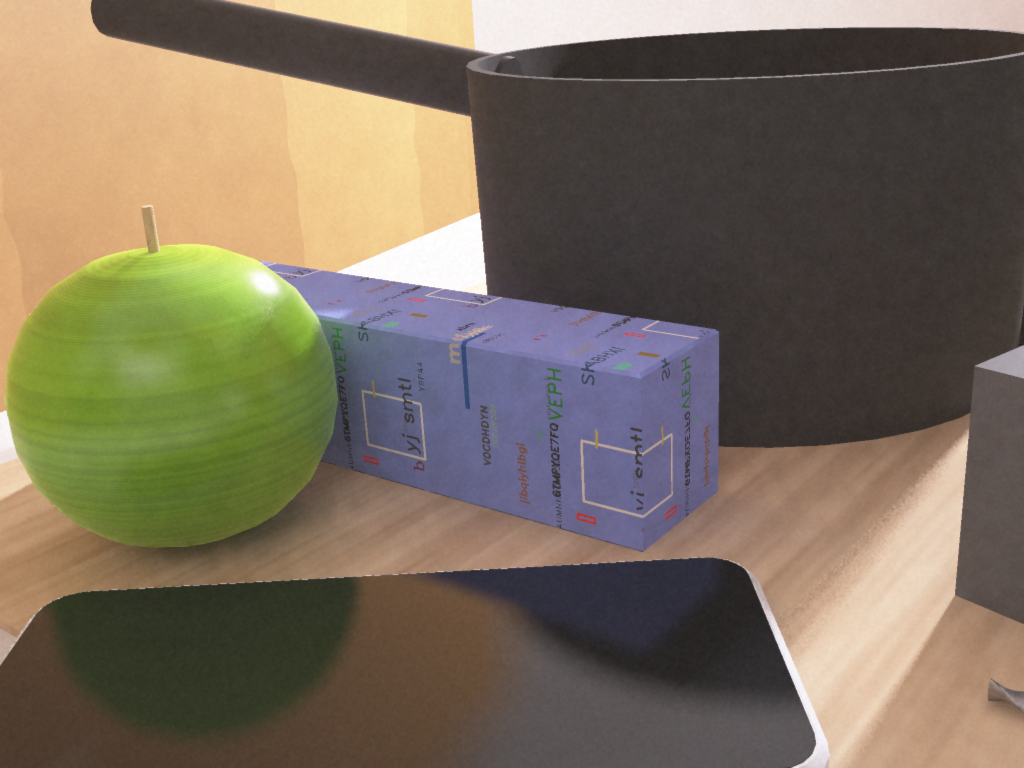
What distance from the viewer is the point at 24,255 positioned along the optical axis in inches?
23.71

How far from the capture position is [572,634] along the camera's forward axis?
212 millimetres

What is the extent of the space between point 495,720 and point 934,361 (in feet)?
0.570

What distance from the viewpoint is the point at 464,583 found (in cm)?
23.2

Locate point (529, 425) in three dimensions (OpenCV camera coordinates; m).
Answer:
(0.004, 0.009, 0.264)

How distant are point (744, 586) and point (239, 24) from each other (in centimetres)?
29.1

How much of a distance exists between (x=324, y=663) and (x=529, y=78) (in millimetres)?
165

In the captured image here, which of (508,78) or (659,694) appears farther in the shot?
(508,78)

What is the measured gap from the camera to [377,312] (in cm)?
29.6

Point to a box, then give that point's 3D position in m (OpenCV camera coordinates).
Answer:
[521,403], at (0.002, 0.004, 0.264)

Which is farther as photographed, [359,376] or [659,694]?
[359,376]

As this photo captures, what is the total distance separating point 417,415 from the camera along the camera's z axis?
0.936ft

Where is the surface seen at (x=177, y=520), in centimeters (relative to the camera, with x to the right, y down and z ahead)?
(-7.1, 2.9, 24.7)

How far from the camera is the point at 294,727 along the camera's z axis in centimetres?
19.1

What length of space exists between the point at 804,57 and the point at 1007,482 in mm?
248

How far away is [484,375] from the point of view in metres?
0.268

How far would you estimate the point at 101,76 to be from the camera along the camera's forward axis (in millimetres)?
633

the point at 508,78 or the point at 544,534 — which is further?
the point at 508,78
